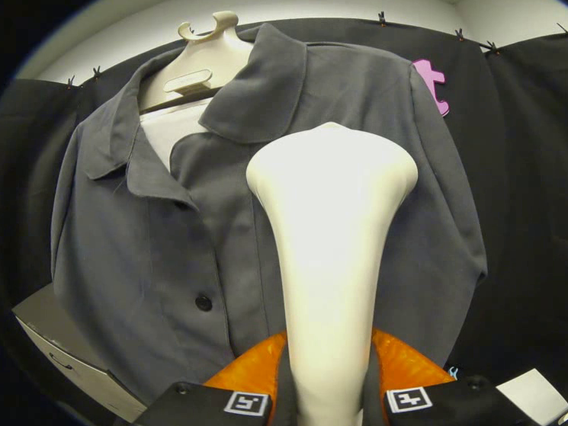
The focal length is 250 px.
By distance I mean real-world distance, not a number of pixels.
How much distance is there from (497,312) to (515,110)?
3.311ft

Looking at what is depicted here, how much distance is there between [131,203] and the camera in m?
0.181

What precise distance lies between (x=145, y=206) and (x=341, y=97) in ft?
0.593

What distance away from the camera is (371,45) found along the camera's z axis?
673 millimetres

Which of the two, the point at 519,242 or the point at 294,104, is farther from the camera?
the point at 519,242

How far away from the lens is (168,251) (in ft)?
0.566

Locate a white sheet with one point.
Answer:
(538, 395)

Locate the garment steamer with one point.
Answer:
(328, 249)

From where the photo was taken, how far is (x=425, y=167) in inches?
5.76

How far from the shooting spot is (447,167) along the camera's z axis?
14.4cm

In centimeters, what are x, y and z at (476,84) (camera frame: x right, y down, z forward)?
(75.7, -64.3, 64.0)

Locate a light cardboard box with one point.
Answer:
(62, 347)

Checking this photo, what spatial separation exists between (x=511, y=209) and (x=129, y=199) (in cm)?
114.0

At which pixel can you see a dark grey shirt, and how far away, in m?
(153, 249), 0.174 m

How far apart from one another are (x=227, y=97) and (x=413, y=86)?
14.2 centimetres

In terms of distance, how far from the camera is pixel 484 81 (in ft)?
2.053

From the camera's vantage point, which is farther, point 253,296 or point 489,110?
point 489,110

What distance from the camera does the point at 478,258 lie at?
136 millimetres

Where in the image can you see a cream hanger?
(203, 61)

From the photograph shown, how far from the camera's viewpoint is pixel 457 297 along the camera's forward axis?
0.456 feet

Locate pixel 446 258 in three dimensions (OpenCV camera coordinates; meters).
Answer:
(0.115, 0.038, 0.145)

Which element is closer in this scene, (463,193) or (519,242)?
(463,193)
